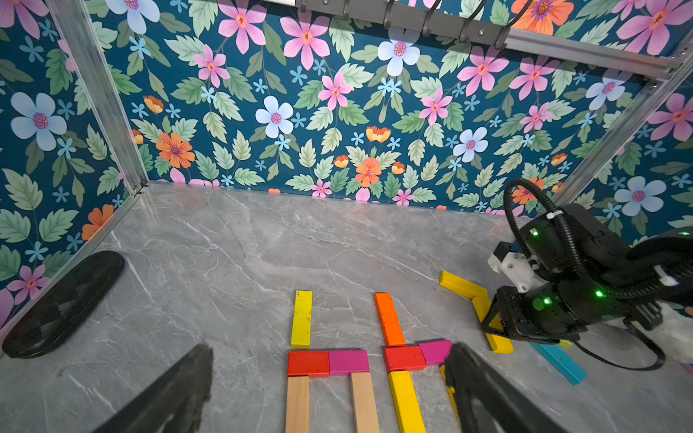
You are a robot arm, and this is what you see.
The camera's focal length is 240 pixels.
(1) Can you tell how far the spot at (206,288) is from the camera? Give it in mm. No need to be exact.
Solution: 425
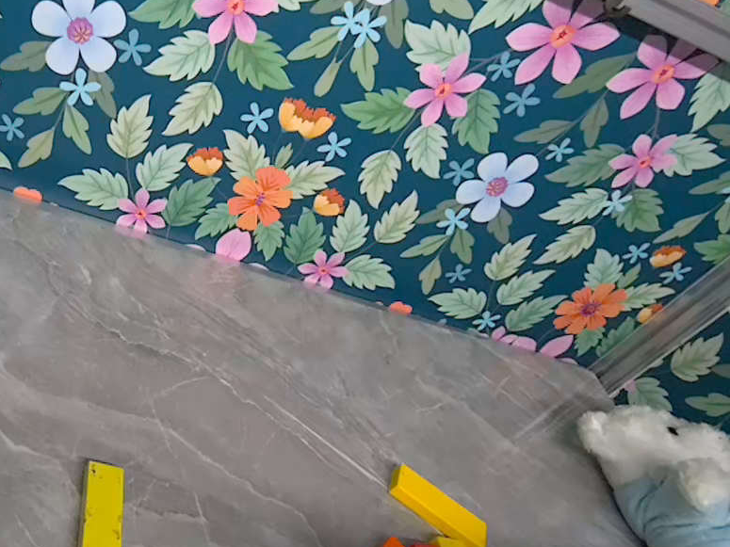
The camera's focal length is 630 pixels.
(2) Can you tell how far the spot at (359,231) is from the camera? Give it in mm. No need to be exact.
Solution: 787
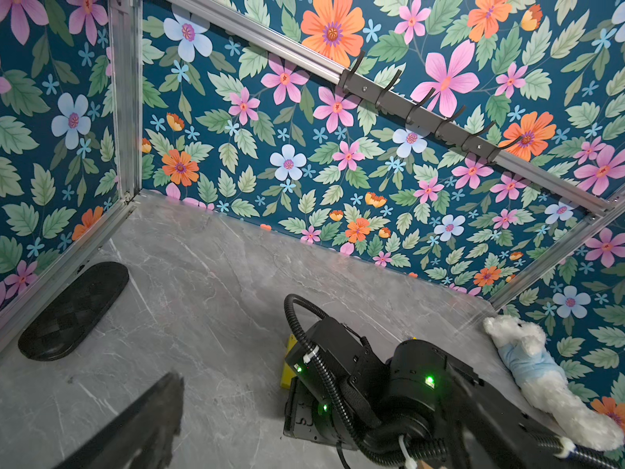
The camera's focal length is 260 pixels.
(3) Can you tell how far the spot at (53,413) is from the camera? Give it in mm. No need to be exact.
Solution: 319
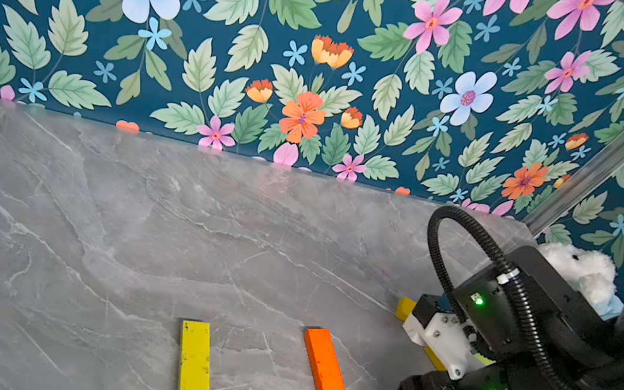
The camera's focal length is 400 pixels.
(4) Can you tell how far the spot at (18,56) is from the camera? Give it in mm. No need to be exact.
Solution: 510
